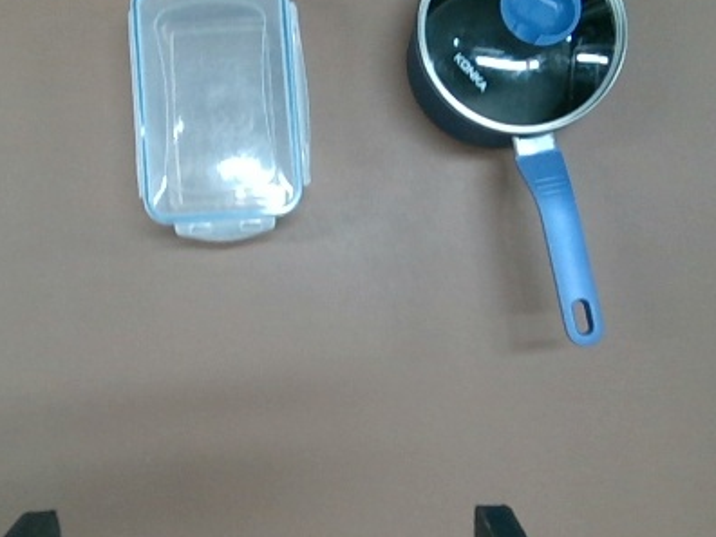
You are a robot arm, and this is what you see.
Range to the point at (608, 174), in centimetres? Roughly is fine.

66 centimetres

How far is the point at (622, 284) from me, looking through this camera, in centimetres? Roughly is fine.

66 centimetres

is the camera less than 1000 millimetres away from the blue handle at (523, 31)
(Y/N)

Y

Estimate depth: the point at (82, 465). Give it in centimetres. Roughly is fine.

61 centimetres

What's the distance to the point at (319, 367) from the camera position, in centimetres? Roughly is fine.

63 centimetres

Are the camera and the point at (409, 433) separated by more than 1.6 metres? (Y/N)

N

